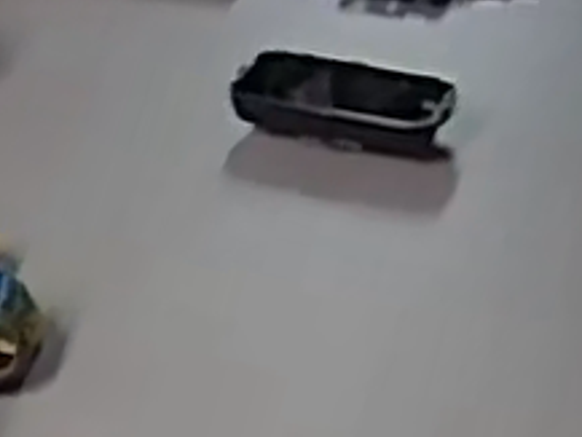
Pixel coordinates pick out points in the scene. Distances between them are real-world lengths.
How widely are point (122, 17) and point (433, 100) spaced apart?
0.205m

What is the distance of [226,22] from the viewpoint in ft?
2.892

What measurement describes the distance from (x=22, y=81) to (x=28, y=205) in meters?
0.070

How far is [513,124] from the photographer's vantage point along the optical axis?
82.5cm

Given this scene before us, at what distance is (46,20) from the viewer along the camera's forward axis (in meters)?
0.895

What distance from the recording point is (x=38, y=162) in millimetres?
894

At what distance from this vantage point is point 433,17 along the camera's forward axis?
87.1 centimetres

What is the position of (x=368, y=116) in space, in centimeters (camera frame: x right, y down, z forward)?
(3.6, -4.7, 77.0)

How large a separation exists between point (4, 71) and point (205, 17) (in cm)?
11.1

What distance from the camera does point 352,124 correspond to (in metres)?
0.773

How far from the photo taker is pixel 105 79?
883 millimetres

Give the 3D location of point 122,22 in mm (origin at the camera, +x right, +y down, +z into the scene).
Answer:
(-91, -106, 892)

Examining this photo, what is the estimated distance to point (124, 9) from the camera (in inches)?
35.41

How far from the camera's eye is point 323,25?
88.1cm

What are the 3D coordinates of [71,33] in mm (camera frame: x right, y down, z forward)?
(-119, -100, 889)
